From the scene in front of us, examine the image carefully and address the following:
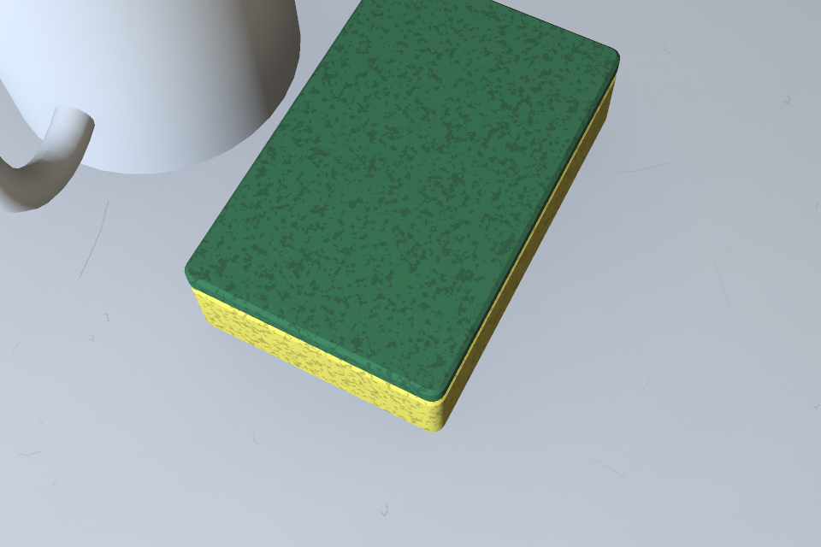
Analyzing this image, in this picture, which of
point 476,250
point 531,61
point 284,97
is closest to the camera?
point 476,250

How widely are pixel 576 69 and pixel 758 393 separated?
0.290 ft

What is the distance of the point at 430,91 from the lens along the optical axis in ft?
0.92

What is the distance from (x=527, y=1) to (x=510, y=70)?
52 mm

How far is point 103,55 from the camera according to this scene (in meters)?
0.26

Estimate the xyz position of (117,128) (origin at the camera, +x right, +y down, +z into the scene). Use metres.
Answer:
(-0.072, -0.035, 0.285)

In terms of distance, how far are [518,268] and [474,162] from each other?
0.03m

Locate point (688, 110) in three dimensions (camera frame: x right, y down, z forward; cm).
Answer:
(7.4, -4.3, 30.9)

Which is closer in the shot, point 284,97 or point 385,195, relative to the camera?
point 385,195

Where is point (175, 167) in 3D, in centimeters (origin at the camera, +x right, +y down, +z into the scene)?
(-6.1, -2.8, 30.4)

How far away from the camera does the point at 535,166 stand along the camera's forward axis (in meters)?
0.27

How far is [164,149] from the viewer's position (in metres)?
0.29

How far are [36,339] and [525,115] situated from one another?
0.428 ft

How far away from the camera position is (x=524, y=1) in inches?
12.83

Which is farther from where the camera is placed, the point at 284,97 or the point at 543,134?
the point at 284,97

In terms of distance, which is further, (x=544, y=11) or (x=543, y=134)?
(x=544, y=11)

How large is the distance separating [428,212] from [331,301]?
0.101 feet

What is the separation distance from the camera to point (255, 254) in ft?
0.86

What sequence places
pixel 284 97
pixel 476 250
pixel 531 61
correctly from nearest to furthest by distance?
1. pixel 476 250
2. pixel 531 61
3. pixel 284 97

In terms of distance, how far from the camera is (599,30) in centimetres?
32.1

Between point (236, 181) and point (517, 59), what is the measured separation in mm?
79

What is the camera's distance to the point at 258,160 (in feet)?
0.89

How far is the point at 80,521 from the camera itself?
0.872 feet
